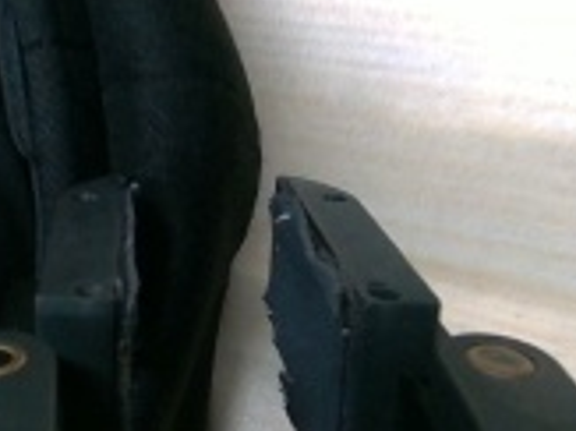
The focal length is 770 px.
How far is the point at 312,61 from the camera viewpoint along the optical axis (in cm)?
15.0

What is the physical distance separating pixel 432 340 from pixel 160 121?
40mm

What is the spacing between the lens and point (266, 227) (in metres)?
0.15

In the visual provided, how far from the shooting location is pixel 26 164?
0.362ft

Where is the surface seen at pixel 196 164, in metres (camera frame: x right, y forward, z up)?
(-0.012, 0.095, 0.006)

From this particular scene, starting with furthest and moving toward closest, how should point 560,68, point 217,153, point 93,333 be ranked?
point 560,68
point 217,153
point 93,333

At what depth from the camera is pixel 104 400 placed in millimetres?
74

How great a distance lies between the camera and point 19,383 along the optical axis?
0.210 ft

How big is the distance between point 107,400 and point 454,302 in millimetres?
86

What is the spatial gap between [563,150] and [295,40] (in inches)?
2.00

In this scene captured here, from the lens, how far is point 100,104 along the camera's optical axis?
4.22 inches

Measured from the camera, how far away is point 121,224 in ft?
0.27

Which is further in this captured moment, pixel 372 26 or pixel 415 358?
pixel 372 26

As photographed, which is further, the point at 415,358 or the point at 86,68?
the point at 86,68

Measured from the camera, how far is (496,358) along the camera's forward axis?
77 millimetres

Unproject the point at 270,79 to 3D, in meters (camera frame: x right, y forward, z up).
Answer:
(-0.004, 0.151, 0.027)

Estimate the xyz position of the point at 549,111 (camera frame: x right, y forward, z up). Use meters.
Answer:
(0.044, 0.143, 0.018)

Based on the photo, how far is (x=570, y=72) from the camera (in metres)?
0.14

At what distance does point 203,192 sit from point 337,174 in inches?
2.25

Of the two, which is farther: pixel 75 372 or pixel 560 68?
pixel 560 68

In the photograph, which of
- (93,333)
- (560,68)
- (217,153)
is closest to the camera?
(93,333)

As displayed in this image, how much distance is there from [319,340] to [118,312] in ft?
0.08

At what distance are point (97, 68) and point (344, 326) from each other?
59 mm
